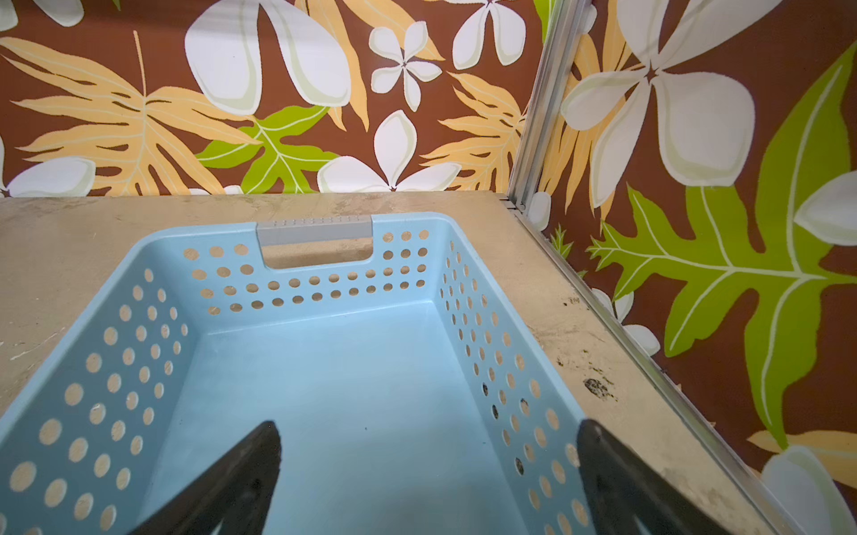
Measured from the camera, the light-blue perforated basket at pixel 325,286 is 25.4 centimetres away.
To be in line with the light-blue perforated basket at pixel 325,286, the fingertips should slide 8.8 centimetres to the left.
